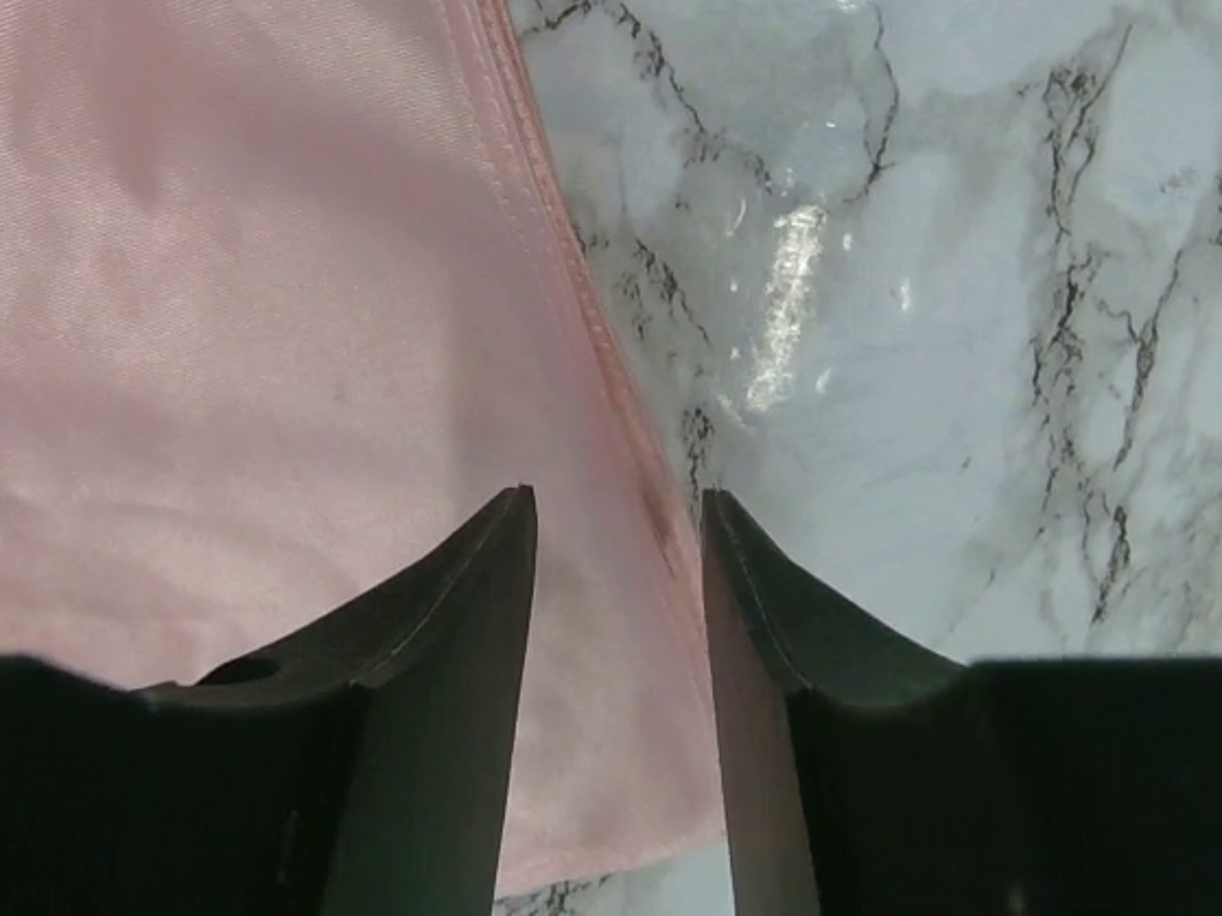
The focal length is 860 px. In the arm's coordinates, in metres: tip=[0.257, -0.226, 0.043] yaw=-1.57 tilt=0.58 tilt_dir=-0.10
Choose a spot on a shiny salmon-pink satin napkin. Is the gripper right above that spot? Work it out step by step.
Shiny salmon-pink satin napkin: at (272, 313)
Spot straight below the gripper: (608, 455)
Error right in the image ≈ -0.062 m
Error up in the image ≈ 0.031 m
Image right, in the arm's axes = (cos(yaw), sin(yaw)) = (cos(-1.57), sin(-1.57)) = (0.001, -1.000)
Image up, in the arm's axes = (-sin(yaw), cos(yaw)) = (1.000, 0.001)
Move = error right × image right + error up × image up = -0.062 × (0.001, -1.000) + 0.031 × (1.000, 0.001) = (0.031, 0.062) m
Target = tip + move = (0.257, -0.226) + (0.031, 0.062) = (0.288, -0.164) m
Length of the move = √(0.031² + 0.062²) = 0.069 m
Lined up (within 0.02 m)? 0.069 ≥ 0.02, so no
